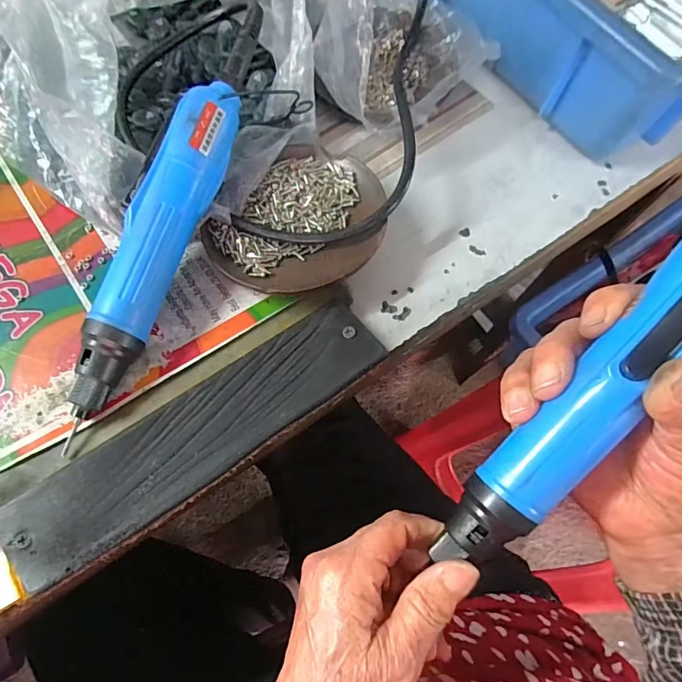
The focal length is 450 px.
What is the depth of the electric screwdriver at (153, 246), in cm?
26.1
